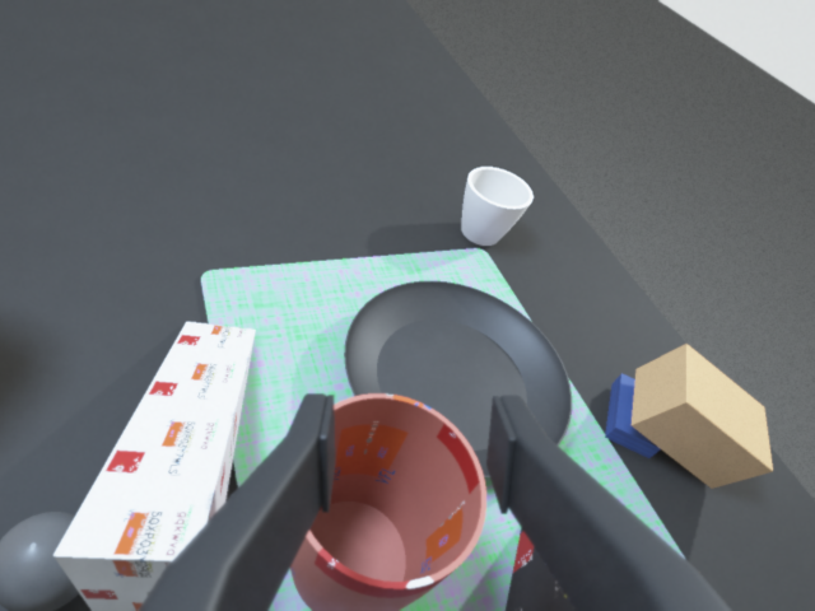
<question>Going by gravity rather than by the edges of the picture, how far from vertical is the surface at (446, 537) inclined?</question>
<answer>4°</answer>
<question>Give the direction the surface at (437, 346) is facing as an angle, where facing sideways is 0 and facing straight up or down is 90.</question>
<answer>90°</answer>
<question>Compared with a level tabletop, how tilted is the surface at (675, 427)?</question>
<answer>90°</answer>
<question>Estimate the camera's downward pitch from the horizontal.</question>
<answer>45°</answer>
